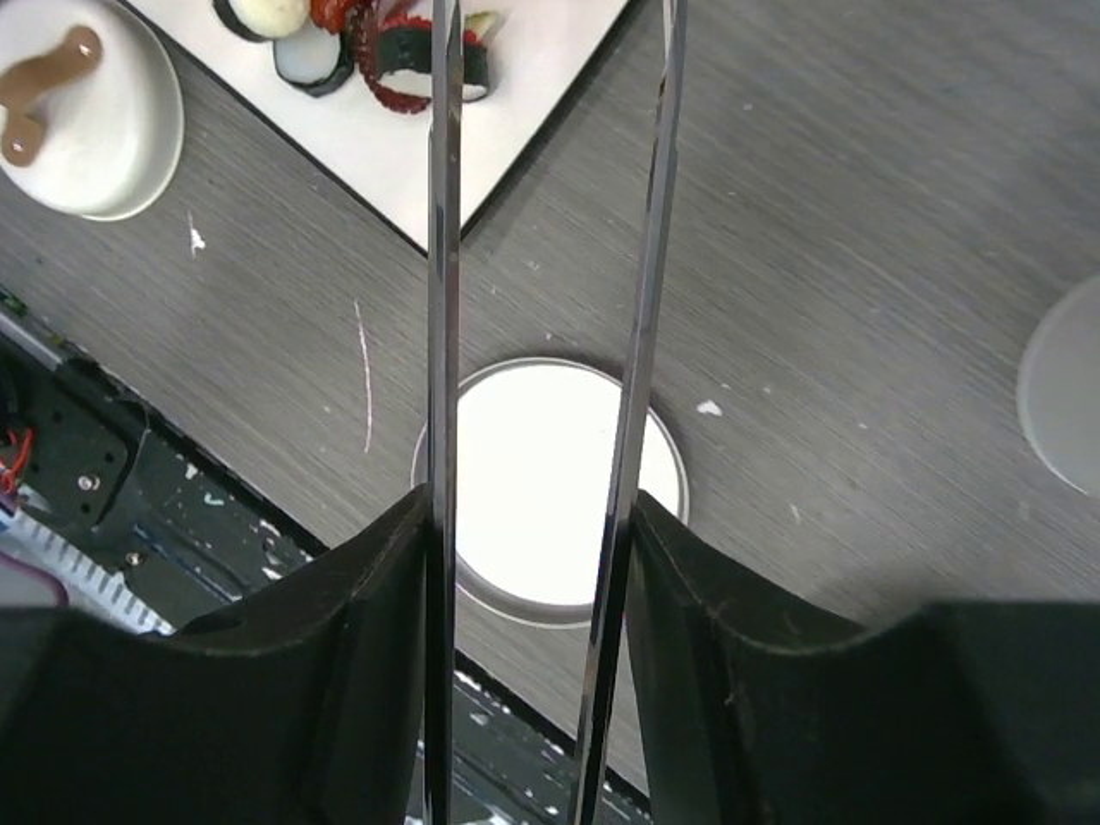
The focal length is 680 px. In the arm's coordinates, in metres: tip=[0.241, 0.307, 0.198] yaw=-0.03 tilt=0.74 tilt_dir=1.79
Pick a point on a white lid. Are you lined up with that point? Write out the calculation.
White lid: pixel (97, 119)
Spot straight below the gripper: (619, 398)
Offset right in the image: about -0.254 m
Offset up in the image: about 0.136 m
Image right, in the arm's axes = (cos(yaw), sin(yaw)) = (cos(-0.03), sin(-0.03)) = (1.000, -0.030)
Image up, in the arm's axes = (-sin(yaw), cos(yaw)) = (0.030, 1.000)
Move = offset right * image right + offset up * image up = -0.254 * (1.000, -0.030) + 0.136 * (0.030, 1.000) = (-0.250, 0.144) m
New position = tip + move = (0.241, 0.307) + (-0.250, 0.144) = (-0.009, 0.451) m
Distance to move = sqrt((-0.250)^2 + 0.144^2) = 0.289 m
Lined up (within 0.02 m)? 0.289 >= 0.02, so no
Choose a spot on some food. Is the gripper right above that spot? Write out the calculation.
Food: pixel (315, 61)
Spot straight below the gripper: (619, 398)
Offset right in the image: about -0.133 m
Offset up in the image: about 0.152 m
Image right, in the arm's axes = (cos(yaw), sin(yaw)) = (cos(-0.03), sin(-0.03)) = (1.000, -0.030)
Image up, in the arm's axes = (-sin(yaw), cos(yaw)) = (0.030, 1.000)
Move = offset right * image right + offset up * image up = -0.133 * (1.000, -0.030) + 0.152 * (0.030, 1.000) = (-0.128, 0.156) m
New position = tip + move = (0.241, 0.307) + (-0.128, 0.156) = (0.113, 0.463) m
Distance to move = sqrt((-0.128)^2 + 0.156^2) = 0.202 m
Lined up (within 0.02 m)? 0.202 >= 0.02, so no
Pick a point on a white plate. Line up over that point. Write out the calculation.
White plate: pixel (372, 146)
Spot straight below the gripper: (619, 398)
Offset right in the image: about -0.113 m
Offset up in the image: about 0.117 m
Image right, in the arm's axes = (cos(yaw), sin(yaw)) = (cos(-0.03), sin(-0.03)) = (1.000, -0.030)
Image up, in the arm's axes = (-sin(yaw), cos(yaw)) = (0.030, 1.000)
Move = offset right * image right + offset up * image up = -0.113 * (1.000, -0.030) + 0.117 * (0.030, 1.000) = (-0.109, 0.120) m
New position = tip + move = (0.241, 0.307) + (-0.109, 0.120) = (0.132, 0.427) m
Distance to move = sqrt((-0.109)^2 + 0.120^2) = 0.162 m
Already lined up (within 0.02 m)? 0.162 >= 0.02, so no
